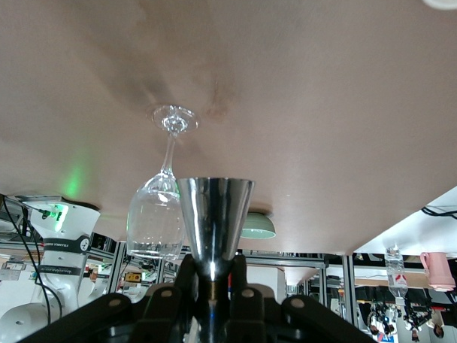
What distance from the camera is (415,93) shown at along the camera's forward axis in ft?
1.114

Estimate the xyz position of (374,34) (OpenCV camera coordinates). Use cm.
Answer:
(13.7, -12.9, 27.0)

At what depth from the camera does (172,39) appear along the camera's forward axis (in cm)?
29.6

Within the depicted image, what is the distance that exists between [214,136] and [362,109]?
220 millimetres

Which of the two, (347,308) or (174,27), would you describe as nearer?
(174,27)

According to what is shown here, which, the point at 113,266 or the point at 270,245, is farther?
the point at 113,266

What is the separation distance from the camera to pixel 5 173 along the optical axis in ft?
2.323

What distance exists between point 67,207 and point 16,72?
60.9 centimetres

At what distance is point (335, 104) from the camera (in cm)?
37.1

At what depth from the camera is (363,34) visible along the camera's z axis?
0.272m

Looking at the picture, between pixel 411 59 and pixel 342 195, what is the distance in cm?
42.3

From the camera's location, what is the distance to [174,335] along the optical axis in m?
0.096

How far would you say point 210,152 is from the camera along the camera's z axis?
523 mm

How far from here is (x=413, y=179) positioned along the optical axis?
0.563 metres

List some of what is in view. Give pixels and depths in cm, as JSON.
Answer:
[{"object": "small steel cone cup", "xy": [214, 223], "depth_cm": 13.2}]

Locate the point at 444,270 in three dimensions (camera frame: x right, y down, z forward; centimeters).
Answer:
(93.6, 42.8, 123.6)

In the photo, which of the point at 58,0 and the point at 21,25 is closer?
the point at 58,0

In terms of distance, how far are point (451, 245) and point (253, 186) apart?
1.308 m
